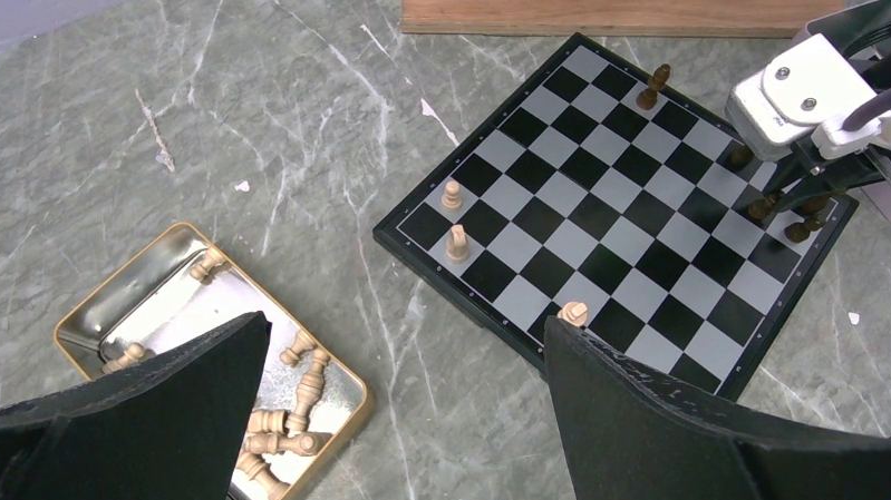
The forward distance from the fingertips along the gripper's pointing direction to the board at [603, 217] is 195 millimetres.
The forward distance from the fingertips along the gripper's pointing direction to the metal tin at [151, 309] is 126 millimetres.
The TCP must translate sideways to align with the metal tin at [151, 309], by 204 millimetres left.
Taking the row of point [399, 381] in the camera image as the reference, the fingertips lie above it.
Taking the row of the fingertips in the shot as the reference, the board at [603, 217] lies above it.
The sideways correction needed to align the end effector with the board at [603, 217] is 148 millimetres right.
